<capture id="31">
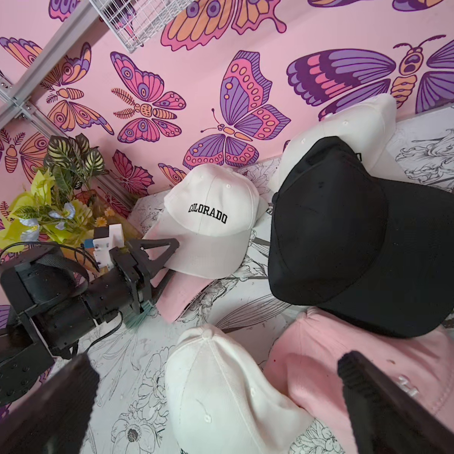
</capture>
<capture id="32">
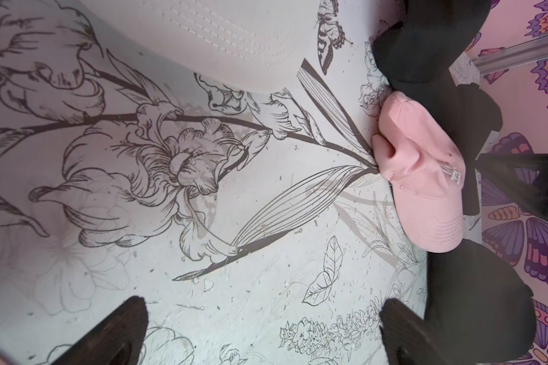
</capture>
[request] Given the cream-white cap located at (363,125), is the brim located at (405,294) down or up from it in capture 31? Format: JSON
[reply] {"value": "down"}
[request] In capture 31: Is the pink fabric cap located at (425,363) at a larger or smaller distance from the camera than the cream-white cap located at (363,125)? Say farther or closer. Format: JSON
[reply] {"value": "closer"}
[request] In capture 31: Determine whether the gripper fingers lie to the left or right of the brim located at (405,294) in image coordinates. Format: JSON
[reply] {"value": "left"}
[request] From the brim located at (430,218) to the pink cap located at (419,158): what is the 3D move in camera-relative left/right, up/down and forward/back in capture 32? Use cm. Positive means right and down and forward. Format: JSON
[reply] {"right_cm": -3.5, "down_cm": -6.9, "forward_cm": -3.0}
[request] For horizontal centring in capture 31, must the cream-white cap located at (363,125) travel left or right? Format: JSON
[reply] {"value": "left"}
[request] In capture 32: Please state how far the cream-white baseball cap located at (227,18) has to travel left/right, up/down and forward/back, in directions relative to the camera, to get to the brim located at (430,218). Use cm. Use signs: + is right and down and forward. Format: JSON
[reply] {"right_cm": 23.0, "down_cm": 13.9, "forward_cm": 15.8}
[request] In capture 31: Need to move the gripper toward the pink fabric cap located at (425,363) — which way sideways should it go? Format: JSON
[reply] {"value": "right"}
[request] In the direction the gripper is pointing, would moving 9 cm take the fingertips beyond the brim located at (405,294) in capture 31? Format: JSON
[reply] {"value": false}
